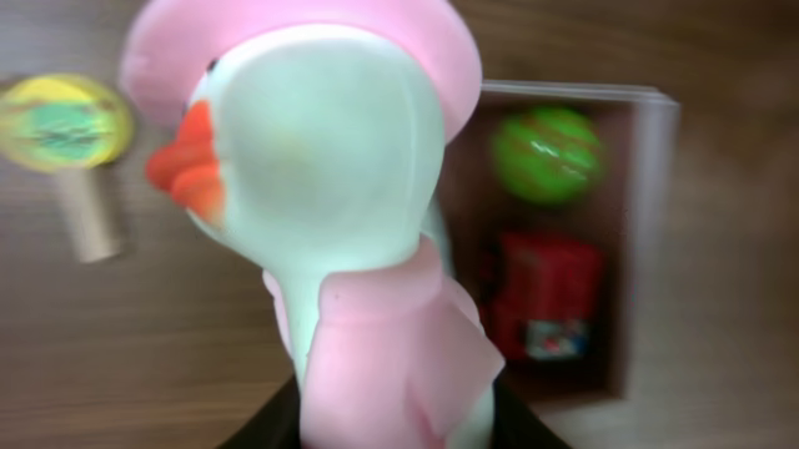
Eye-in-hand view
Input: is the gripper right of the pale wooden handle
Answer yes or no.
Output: yes
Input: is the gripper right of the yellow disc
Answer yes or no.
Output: yes
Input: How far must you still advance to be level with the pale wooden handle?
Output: 5.2 inches
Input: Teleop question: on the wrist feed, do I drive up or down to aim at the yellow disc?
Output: up
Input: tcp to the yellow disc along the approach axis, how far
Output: 5.7 inches
